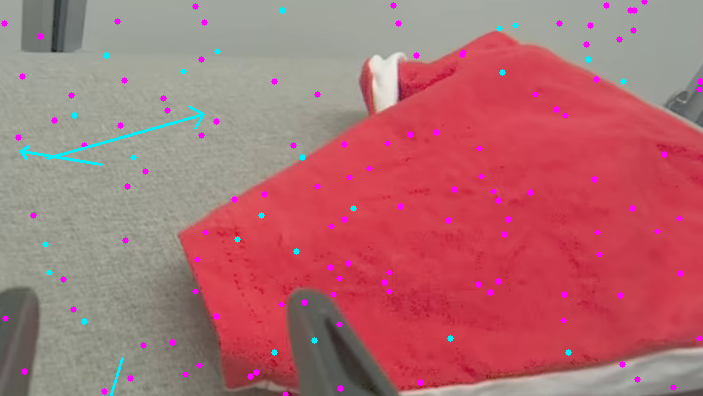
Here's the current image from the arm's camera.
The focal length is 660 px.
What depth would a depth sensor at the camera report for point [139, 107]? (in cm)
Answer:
29.8 centimeters
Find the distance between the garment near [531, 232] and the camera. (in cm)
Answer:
21.6 centimeters
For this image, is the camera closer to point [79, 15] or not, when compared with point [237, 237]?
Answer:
nope
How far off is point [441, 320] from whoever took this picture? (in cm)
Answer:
19.8 centimeters
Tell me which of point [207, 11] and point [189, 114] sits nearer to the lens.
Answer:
point [189, 114]
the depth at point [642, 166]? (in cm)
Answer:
24.5 centimeters
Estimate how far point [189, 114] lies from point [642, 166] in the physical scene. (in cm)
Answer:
18.1 centimeters
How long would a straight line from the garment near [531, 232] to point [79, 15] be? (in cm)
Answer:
55.2 centimeters
